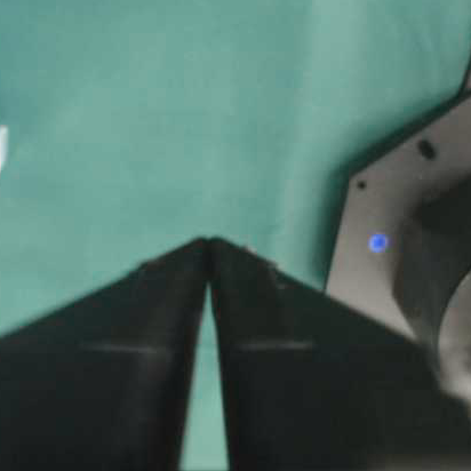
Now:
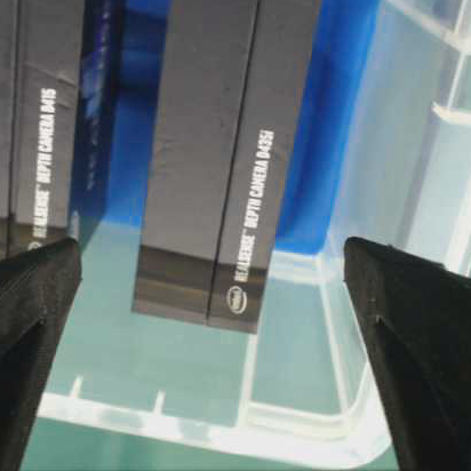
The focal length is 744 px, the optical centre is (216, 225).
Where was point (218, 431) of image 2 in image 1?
out of view
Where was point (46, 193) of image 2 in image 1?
out of view
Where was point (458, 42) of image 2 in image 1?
out of view
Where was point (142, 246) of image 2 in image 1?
out of view
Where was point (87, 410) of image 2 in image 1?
out of view
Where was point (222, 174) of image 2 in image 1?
out of view
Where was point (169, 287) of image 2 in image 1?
out of view
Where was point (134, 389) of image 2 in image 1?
out of view
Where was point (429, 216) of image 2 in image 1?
out of view
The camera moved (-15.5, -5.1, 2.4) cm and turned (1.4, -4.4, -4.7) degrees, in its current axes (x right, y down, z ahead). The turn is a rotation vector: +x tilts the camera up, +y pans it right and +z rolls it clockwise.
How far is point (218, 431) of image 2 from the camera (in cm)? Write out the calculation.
Same point in image 1: out of view, so can't triangulate
Estimated depth ≈ 26.3 cm
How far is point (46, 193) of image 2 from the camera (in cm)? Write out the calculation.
Same point in image 1: out of view, so can't triangulate
Estimated depth ≈ 28.8 cm
